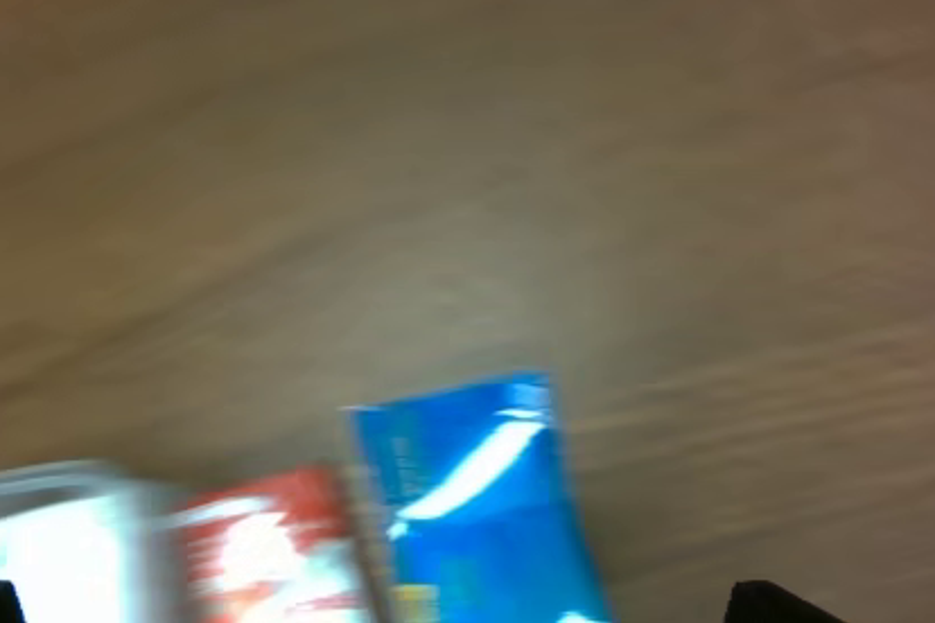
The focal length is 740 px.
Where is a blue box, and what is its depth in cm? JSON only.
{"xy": [495, 581], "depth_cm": 30.3}
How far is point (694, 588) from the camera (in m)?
0.316
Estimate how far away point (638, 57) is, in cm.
35.2
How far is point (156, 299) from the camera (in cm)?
38.0
